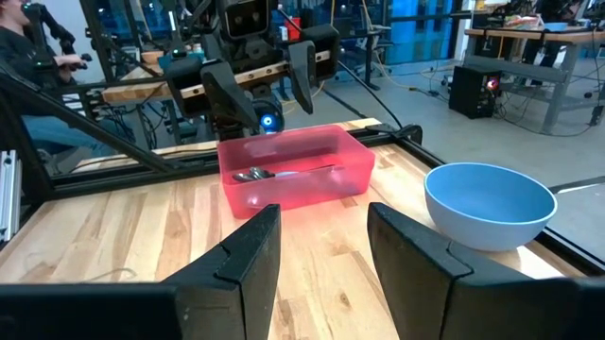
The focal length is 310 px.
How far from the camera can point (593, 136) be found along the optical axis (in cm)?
263.2

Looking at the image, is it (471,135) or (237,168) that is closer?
(237,168)

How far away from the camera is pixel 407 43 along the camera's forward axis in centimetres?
503.1

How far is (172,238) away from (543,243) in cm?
51.1

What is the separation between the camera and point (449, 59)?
5188 mm

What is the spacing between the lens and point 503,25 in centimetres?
320.8

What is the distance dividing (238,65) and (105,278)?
1.047ft

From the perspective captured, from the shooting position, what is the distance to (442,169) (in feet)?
1.48

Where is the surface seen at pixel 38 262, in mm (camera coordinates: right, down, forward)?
(-368, 133, 425)

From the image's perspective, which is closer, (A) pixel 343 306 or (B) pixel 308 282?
(A) pixel 343 306

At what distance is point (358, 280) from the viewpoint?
0.37m

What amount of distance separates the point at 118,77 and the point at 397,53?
4.48 m

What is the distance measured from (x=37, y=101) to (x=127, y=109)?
116.3 centimetres

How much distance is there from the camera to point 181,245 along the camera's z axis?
0.44 meters

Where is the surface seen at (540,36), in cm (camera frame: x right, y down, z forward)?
(209.2, -114.7, 266.2)

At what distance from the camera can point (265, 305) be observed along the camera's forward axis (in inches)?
3.18

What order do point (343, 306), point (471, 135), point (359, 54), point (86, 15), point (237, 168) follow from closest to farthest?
point (343, 306)
point (237, 168)
point (86, 15)
point (471, 135)
point (359, 54)
